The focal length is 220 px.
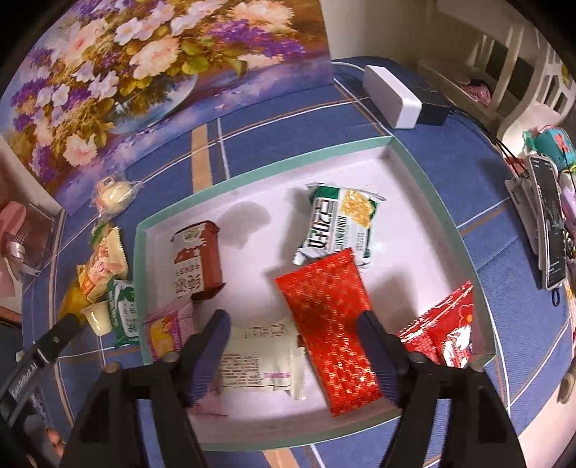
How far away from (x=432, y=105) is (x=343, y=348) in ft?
0.99

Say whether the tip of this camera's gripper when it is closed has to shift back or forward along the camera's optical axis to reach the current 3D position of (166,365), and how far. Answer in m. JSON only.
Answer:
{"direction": "back", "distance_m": 0.064}

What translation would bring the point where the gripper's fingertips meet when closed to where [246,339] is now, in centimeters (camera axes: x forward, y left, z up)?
(2.7, 3.5, -2.9)

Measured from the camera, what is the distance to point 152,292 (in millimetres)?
197

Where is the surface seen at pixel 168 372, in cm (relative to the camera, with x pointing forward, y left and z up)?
(6.2, 4.4, -4.3)

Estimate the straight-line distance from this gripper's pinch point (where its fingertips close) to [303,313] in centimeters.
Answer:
3.2

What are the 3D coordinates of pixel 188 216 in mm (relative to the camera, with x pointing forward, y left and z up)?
(218, 111, 40)

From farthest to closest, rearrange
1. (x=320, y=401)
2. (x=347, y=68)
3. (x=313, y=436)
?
(x=347, y=68) → (x=320, y=401) → (x=313, y=436)

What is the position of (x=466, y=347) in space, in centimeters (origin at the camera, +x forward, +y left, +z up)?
(10.1, -11.4, -6.2)

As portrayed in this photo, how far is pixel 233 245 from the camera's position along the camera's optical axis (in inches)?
8.08

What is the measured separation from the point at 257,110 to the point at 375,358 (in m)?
0.33

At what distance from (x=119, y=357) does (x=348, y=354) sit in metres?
0.26

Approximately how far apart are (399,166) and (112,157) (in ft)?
1.43

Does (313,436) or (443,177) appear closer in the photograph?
(313,436)

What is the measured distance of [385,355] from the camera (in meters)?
0.07

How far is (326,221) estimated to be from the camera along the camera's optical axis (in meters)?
0.17

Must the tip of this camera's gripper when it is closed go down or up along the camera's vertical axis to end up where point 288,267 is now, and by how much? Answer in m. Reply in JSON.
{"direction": "up", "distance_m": 0.024}

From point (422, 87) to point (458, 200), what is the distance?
0.844 feet

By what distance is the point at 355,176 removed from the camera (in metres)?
0.21

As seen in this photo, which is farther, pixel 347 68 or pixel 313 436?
pixel 347 68

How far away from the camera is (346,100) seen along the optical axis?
0.26m

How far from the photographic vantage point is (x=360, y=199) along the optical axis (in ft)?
0.56

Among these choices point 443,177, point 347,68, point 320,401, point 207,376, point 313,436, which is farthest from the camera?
point 347,68

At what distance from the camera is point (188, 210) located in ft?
0.69

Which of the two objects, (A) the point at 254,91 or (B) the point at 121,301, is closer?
(B) the point at 121,301

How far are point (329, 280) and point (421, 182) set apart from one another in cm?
13.1

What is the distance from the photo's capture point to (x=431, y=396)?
0.05 meters
